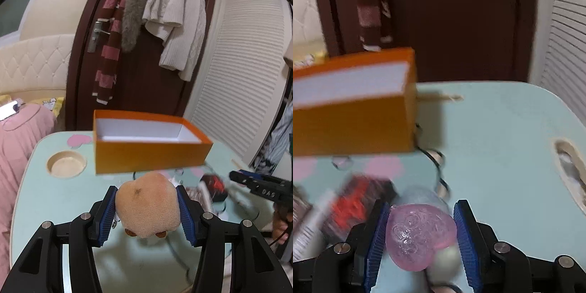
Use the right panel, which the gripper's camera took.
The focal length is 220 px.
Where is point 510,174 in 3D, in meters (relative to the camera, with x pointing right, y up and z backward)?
(0.065, -0.025, -0.194)

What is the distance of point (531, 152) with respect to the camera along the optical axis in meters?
0.214

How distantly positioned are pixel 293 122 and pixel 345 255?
16.3 centimetres

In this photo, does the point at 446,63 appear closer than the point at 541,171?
No

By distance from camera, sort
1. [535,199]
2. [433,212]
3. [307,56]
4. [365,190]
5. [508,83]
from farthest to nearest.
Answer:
[307,56] → [508,83] → [535,199] → [365,190] → [433,212]

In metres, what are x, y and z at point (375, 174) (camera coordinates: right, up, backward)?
(-0.059, -0.026, -0.197)

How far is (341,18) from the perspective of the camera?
67.7 cm

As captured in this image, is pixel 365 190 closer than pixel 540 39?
Yes

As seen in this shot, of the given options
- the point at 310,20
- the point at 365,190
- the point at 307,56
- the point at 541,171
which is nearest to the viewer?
the point at 365,190

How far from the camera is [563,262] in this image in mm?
65

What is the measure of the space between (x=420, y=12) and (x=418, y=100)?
55.7 cm

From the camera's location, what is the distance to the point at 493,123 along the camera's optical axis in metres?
0.252

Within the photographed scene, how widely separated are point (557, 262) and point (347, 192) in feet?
0.454

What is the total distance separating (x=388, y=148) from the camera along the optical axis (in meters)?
0.204

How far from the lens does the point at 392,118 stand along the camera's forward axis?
18.0 cm

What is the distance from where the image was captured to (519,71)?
0.793 metres

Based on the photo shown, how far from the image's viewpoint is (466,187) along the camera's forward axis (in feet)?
0.605

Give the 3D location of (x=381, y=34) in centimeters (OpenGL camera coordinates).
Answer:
(-18.7, 38.1, -65.6)

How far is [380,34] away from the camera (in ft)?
2.123

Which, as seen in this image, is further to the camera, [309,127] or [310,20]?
[310,20]

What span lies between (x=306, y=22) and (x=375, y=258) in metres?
0.949

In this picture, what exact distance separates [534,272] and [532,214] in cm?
10.1

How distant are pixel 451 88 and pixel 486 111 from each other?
7.5 cm
